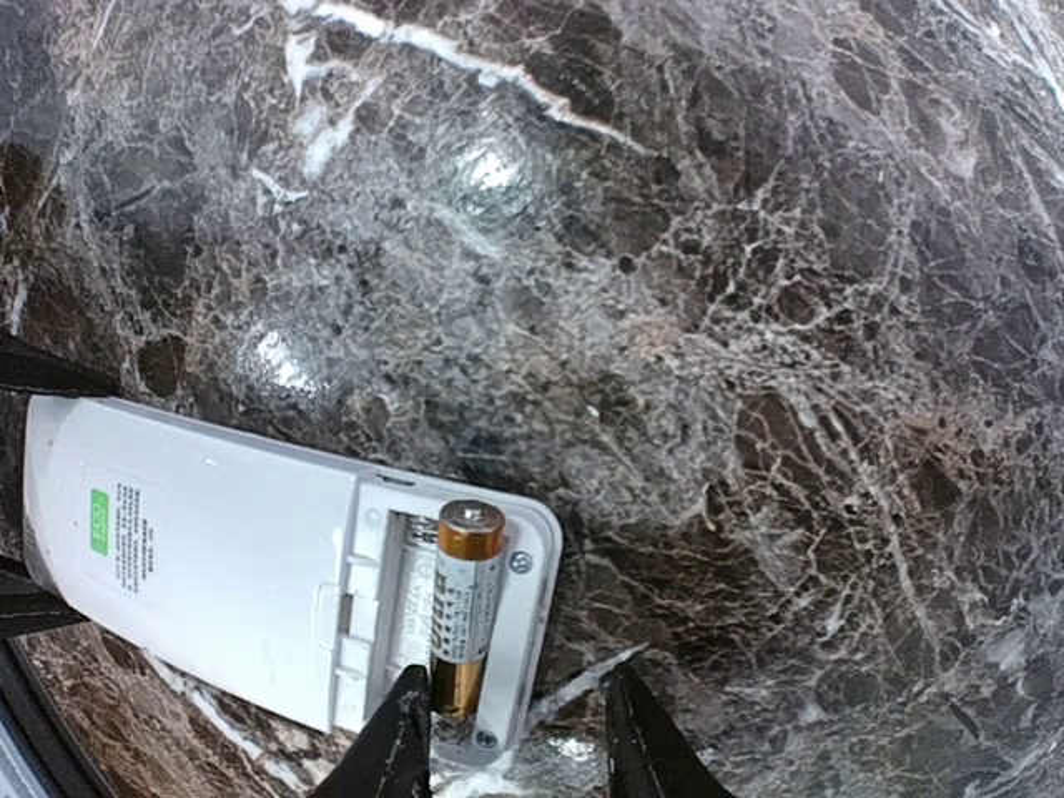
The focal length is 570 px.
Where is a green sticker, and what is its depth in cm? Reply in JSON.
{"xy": [102, 502], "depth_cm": 10.4}
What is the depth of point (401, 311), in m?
0.11
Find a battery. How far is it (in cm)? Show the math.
Pixel: (471, 524)
Edges: (432, 612), (494, 616)
Apparent size = √((494 − 432)² + (616 − 612)²) = 62 px
Actual size ≈ 1.0 cm
Depth = focal length × actual size / apparent size = 570 × 1.0 / 62 = 9.2 cm
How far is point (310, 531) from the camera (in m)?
0.10
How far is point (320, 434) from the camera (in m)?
0.11
